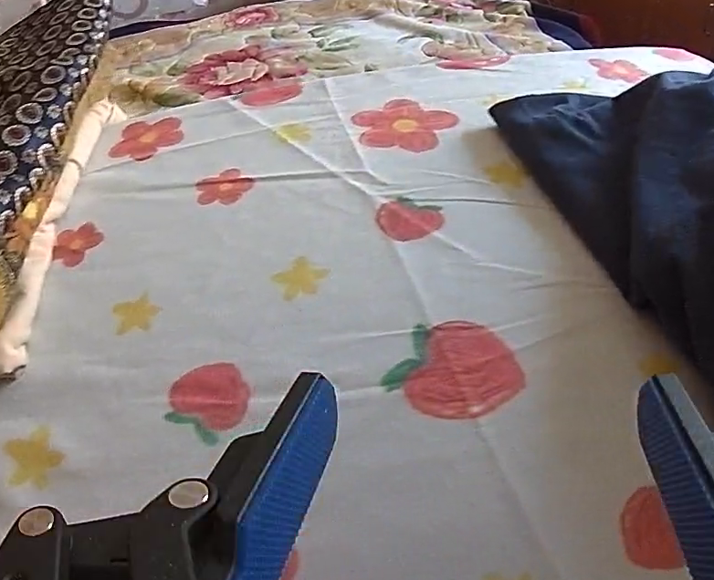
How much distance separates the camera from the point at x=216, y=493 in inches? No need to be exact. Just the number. 3
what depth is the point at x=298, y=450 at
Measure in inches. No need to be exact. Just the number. 4
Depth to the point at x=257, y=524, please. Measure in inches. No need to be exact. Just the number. 3
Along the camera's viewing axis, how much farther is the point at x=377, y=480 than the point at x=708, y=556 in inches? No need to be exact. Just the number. 5
